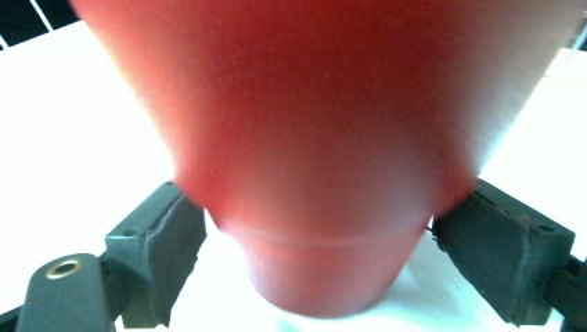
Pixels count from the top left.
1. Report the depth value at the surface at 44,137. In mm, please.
206 mm
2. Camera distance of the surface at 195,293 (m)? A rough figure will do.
0.12 m
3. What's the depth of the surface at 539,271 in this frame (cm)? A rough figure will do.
6 cm
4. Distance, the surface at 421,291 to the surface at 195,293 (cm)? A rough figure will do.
9 cm
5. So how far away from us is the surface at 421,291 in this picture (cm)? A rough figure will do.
12 cm
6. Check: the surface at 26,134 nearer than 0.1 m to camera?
No
